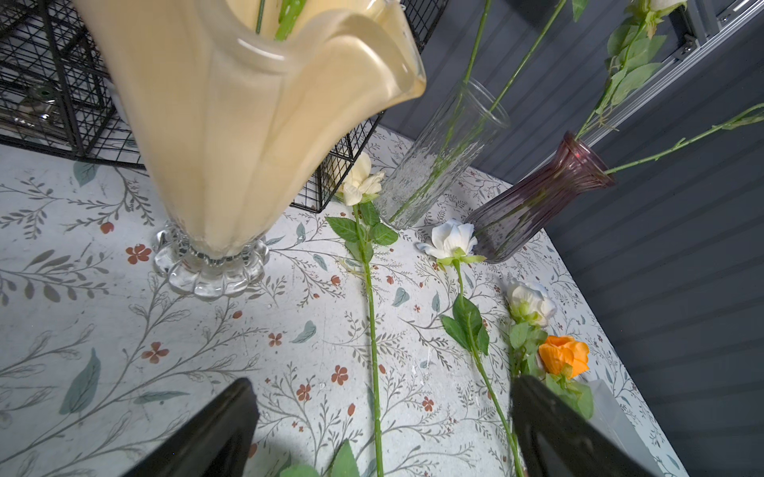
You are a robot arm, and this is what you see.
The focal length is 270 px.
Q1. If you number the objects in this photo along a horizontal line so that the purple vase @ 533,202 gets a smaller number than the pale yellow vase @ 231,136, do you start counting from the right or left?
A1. right

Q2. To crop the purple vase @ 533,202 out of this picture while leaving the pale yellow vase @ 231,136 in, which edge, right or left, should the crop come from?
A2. right

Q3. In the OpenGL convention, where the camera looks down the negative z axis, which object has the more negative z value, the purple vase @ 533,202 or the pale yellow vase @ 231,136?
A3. the purple vase

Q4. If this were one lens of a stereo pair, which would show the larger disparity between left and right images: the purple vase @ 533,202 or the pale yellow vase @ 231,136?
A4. the pale yellow vase

